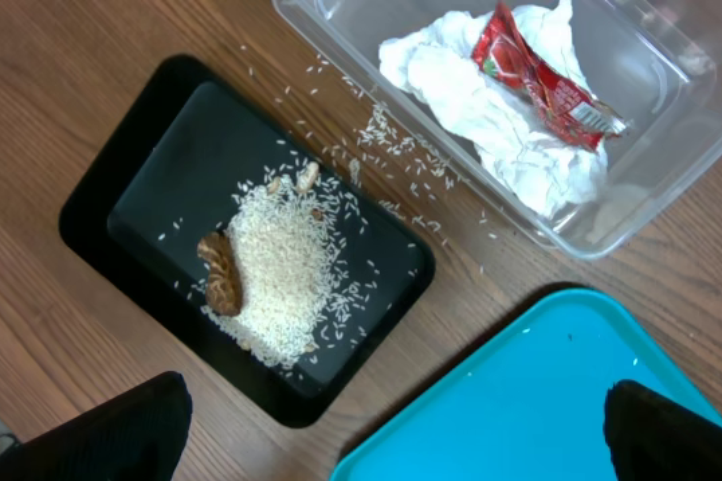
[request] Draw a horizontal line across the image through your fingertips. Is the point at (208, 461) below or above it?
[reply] below
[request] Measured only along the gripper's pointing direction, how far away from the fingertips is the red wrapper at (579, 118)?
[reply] 238 mm
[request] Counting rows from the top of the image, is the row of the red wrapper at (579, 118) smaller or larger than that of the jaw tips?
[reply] smaller
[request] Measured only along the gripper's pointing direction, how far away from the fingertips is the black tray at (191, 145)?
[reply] 303 mm
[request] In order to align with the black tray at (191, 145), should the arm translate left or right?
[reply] left
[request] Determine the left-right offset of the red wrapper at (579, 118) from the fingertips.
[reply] 123 mm to the right
